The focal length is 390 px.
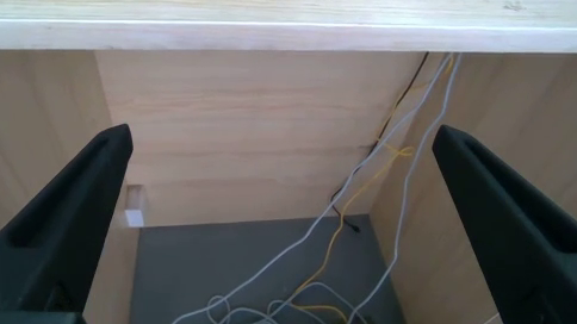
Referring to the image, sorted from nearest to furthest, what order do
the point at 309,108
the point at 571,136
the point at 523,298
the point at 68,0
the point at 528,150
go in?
the point at 523,298 → the point at 68,0 → the point at 571,136 → the point at 528,150 → the point at 309,108

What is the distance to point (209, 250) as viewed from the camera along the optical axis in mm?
1158

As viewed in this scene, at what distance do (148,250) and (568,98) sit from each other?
1043mm

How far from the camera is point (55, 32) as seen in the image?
0.204 metres

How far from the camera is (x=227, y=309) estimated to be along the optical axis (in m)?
1.066

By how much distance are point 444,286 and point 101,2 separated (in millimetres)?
957

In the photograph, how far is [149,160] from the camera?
94.5 cm

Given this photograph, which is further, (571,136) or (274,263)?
(274,263)

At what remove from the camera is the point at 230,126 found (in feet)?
3.003

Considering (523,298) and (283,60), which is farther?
(283,60)

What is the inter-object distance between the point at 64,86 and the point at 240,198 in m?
0.646

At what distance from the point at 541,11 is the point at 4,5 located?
0.350m

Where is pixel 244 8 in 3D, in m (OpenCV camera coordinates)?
(-0.027, -0.095, 0.240)

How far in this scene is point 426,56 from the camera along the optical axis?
87.2 cm

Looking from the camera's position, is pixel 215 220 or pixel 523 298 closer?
pixel 523 298

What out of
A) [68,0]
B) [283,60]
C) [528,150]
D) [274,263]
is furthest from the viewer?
[274,263]

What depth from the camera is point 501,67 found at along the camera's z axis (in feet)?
2.448

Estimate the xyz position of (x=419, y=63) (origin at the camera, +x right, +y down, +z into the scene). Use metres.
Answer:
(0.286, -0.218, 0.884)

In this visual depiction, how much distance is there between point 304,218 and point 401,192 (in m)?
0.321

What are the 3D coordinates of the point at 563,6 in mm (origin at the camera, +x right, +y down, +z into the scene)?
(196, -112, 292)

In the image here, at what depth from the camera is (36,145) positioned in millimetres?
489

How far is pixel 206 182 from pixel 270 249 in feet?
0.973

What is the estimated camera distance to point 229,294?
1.088 m
